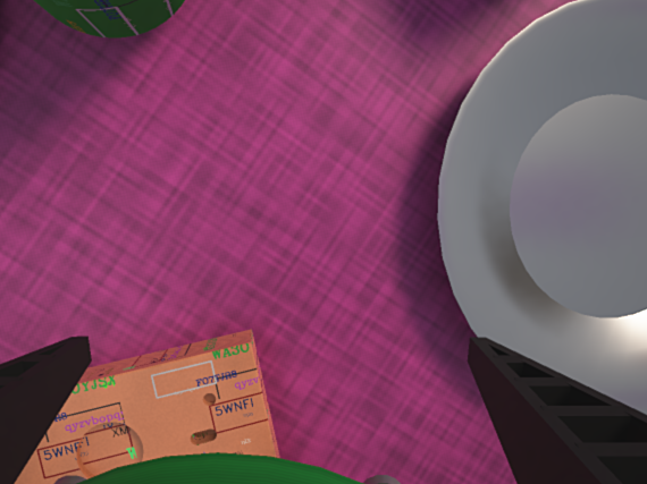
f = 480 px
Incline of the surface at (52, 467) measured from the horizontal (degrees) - 0 degrees
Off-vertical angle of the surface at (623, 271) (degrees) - 90 degrees
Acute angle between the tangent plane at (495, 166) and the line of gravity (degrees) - 66 degrees
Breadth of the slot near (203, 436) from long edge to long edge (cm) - 0.5cm
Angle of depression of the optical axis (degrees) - 81 degrees
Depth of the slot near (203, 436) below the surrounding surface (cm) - 0.6cm
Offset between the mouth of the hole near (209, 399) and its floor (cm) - 0.3cm
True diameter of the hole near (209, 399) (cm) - 0.5cm
